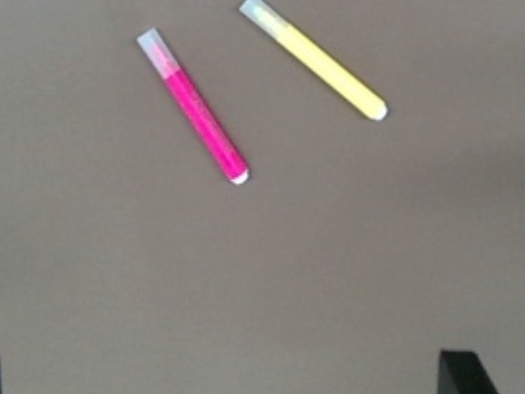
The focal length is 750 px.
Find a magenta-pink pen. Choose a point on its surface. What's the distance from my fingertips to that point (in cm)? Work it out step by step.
Where the fingertips would meet: pixel (225, 365), depth ≈ 16.4 cm
Magenta-pink pen: pixel (151, 43), depth ≈ 54.1 cm
Forward = object depth - fingertip depth = 54.1 - 16.4 = 37.7 cm
Right of the fingertips ≈ -7.8 cm
Down from the fingertips ≈ -9.6 cm
Straight-line distance = √(forward² + right² + down²) = √(37.7² + (-7.8)² + (-9.6)²) = 39.7 cm
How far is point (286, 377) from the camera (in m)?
0.603
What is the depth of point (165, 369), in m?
0.602
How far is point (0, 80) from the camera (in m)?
0.549
